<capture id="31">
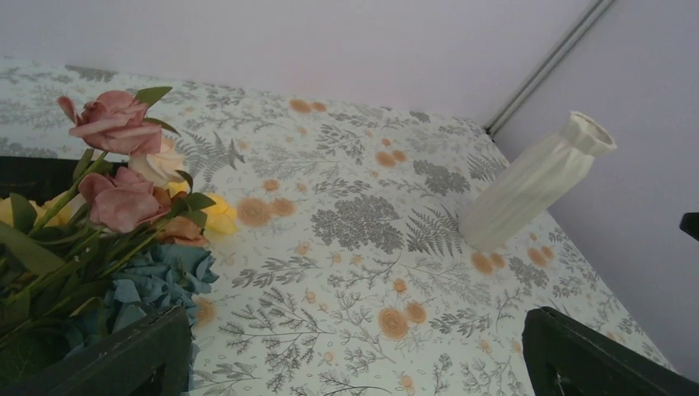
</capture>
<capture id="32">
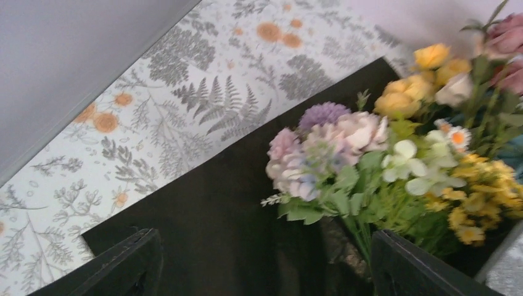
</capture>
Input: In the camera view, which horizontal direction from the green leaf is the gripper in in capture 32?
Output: Left.
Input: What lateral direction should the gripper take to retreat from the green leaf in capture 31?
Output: Right.
